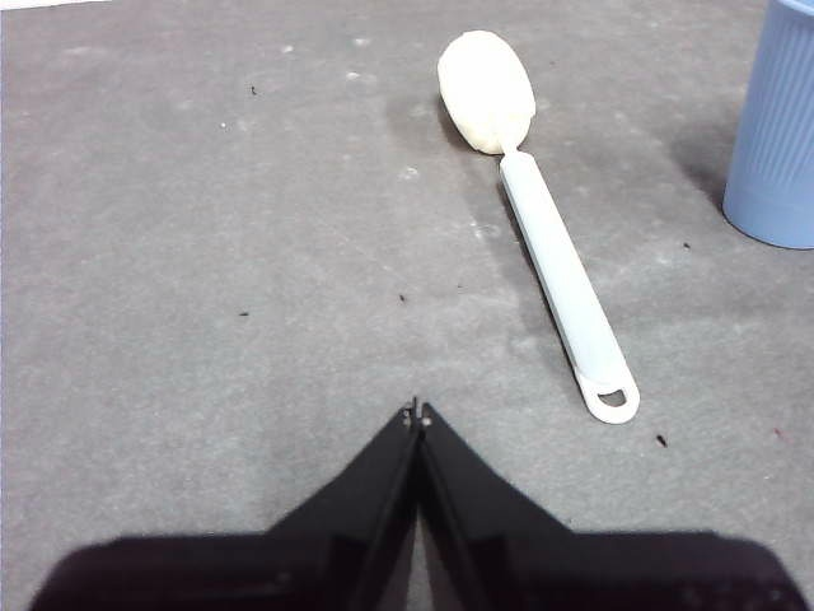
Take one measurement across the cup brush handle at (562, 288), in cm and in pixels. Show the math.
Physical span: about 1.9 cm
Endpoints: (546, 295), (587, 278)
Span in pixels = sqrt((587 - 546)^2 + (295 - 278)^2) = 44 px
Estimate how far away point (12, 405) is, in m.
0.232
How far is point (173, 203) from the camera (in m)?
0.332
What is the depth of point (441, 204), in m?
0.325
